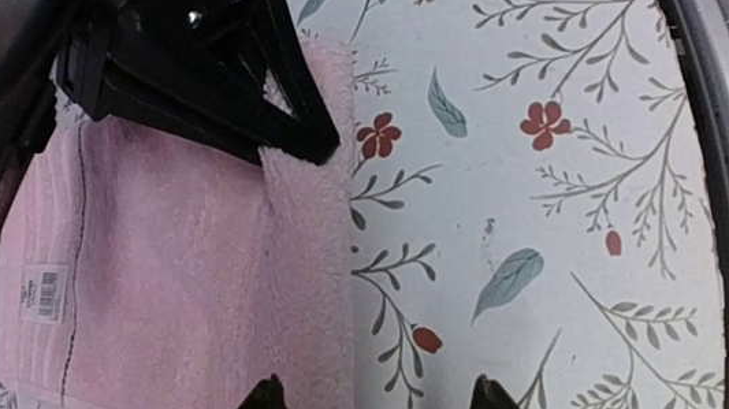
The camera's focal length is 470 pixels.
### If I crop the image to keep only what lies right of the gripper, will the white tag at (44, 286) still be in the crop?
no

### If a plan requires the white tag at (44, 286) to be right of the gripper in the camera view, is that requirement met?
no

